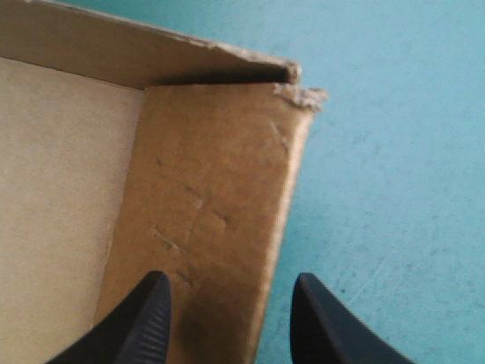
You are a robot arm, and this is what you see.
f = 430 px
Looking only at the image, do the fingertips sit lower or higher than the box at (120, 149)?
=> Lower
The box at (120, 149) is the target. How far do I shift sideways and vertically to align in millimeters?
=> 52 left, then 18 up
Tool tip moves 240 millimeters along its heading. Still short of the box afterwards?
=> No
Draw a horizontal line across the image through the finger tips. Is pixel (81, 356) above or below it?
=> Below
